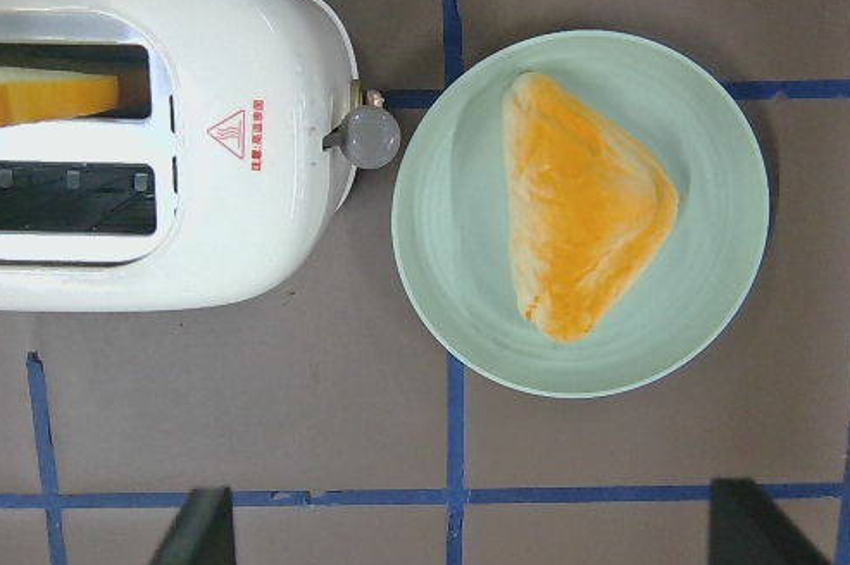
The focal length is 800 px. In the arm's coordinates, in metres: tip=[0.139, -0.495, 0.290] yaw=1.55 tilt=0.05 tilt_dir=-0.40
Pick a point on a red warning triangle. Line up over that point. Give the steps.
Red warning triangle: at (228, 133)
Going straight down, the gripper lands at: (439, 246)
Offset right in the image ≈ -0.075 m
Offset up in the image ≈ 0.070 m
Image right, in the arm's axes = (cos(yaw), sin(yaw)) = (cos(1.55), sin(1.55)) = (0.021, 1.000)
Image up, in the arm's axes = (-sin(yaw), cos(yaw)) = (-1.000, 0.021)
Move = offset right × image right + offset up × image up = -0.075 × (0.021, 1.000) + 0.070 × (-1.000, 0.021) = (-0.072, -0.074) m
Goal = tip + move = (0.139, -0.495) + (-0.072, -0.074) = (0.067, -0.569) m
Length of the move = √((-0.072)² + (-0.074)²) = 0.103 m
Already lined up (within 0.02 m)? 0.103 ≥ 0.02, so no
